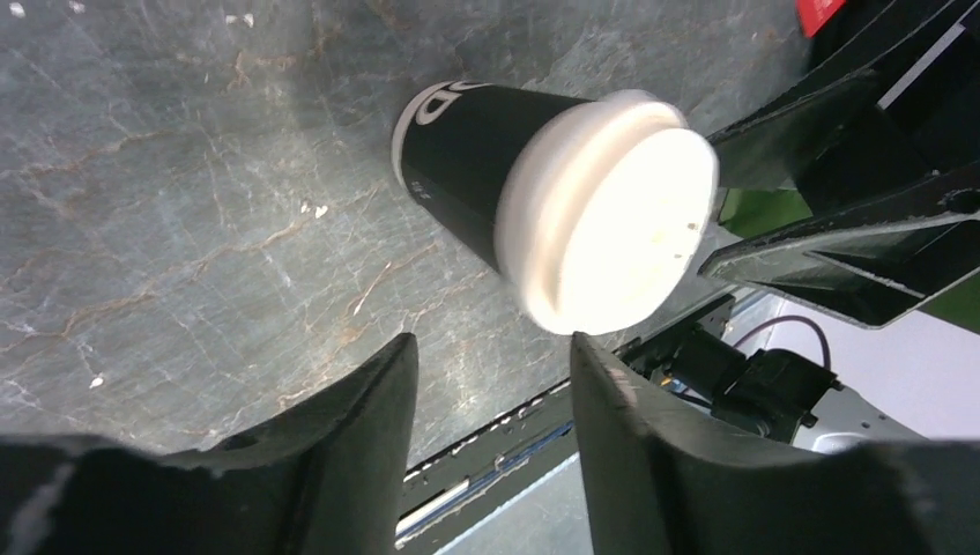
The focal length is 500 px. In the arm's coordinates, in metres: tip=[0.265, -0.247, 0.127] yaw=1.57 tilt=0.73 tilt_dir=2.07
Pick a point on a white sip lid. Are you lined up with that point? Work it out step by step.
White sip lid: pixel (607, 199)
Where the gripper would land if lowered vertically: (332, 213)
Offset right in the image ~ 0.041 m
Offset up in the image ~ 0.036 m
Image right, in the arm's axes = (cos(yaw), sin(yaw)) = (cos(1.57), sin(1.57)) = (0.001, 1.000)
Image up, in the arm's axes = (-sin(yaw), cos(yaw)) = (-1.000, 0.001)
Move = offset right * image right + offset up * image up = 0.041 * (0.001, 1.000) + 0.036 * (-1.000, 0.001) = (-0.036, 0.041) m
Goal = tip + move = (0.265, -0.247) + (-0.036, 0.041) = (0.229, -0.206) m
Distance to move = sqrt((-0.036)**2 + 0.041**2) = 0.055 m
Lined up (within 0.02 m)? 0.055 >= 0.02, so no
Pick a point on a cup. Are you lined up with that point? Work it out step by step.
Cup: pixel (566, 182)
Where the gripper would land if lowered vertically: (332, 213)
Offset right in the image ~ 0.031 m
Offset up in the image ~ 0.042 m
Image right, in the arm's axes = (cos(yaw), sin(yaw)) = (cos(1.57), sin(1.57)) = (0.001, 1.000)
Image up, in the arm's axes = (-sin(yaw), cos(yaw)) = (-1.000, 0.001)
Move = offset right * image right + offset up * image up = 0.031 * (0.001, 1.000) + 0.042 * (-1.000, 0.001) = (-0.042, 0.031) m
Goal = tip + move = (0.265, -0.247) + (-0.042, 0.031) = (0.223, -0.216) m
Distance to move = sqrt((-0.042)**2 + 0.031**2) = 0.052 m
Lined up (within 0.02 m)? 0.052 >= 0.02, so no
